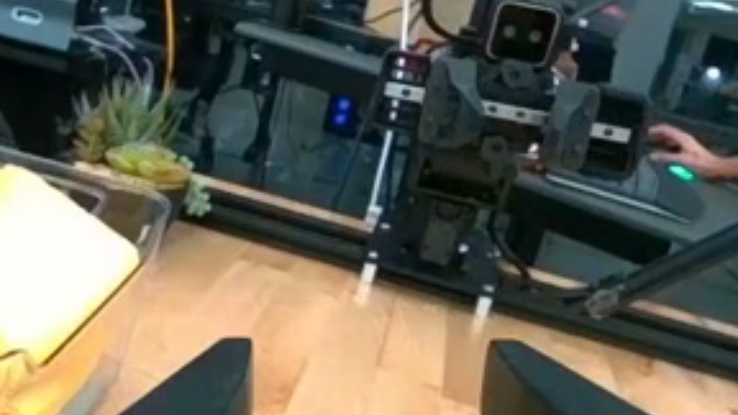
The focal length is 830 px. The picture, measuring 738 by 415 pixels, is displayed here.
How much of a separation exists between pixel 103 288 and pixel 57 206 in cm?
7.1

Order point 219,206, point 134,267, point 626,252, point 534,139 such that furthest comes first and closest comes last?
point 626,252, point 219,206, point 534,139, point 134,267

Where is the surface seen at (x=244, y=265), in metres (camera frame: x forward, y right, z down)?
(0.700, -0.107, 0.049)

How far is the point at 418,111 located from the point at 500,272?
254 millimetres

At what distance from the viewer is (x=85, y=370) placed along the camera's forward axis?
38.0cm

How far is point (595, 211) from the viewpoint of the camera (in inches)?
44.12

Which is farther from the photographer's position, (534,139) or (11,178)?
(534,139)

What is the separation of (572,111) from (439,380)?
0.660ft

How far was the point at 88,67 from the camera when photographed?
177.9 cm

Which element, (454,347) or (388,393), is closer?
(388,393)

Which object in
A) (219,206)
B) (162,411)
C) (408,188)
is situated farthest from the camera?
(219,206)

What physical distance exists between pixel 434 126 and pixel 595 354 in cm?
29.3

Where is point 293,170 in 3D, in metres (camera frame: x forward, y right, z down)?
(2.294, -0.214, -0.101)

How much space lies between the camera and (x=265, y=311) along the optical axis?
61.9 cm

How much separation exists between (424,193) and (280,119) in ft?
5.117

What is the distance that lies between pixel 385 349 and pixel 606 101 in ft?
0.764

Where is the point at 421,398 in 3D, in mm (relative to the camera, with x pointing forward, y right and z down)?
(541, 33, 124)

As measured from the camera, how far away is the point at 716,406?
708 mm

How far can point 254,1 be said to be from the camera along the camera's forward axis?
2.920 m

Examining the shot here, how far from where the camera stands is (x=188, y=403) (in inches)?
3.23

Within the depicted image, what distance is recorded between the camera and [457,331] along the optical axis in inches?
26.92

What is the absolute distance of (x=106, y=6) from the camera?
245.7cm

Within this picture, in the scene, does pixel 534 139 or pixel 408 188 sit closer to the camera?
pixel 534 139
